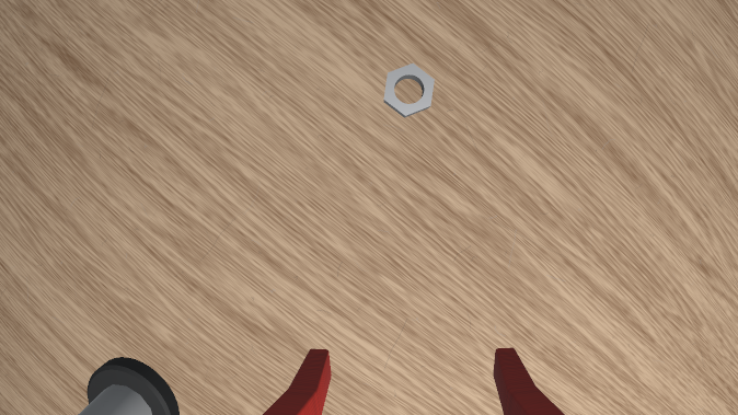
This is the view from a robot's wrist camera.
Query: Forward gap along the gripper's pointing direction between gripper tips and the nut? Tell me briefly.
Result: 21.8 cm.
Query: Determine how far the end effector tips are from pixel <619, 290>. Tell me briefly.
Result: Distance is 29.0 cm.
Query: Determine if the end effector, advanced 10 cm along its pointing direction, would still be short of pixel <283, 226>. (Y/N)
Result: Y.
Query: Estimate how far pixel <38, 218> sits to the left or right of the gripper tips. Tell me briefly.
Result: 32.9 cm to the left, approximately.
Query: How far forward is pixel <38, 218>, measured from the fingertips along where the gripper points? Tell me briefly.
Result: Roughly 19.9 cm.
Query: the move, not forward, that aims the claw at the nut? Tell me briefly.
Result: Adjust 0.2 cm to the right and 7.7 cm up.
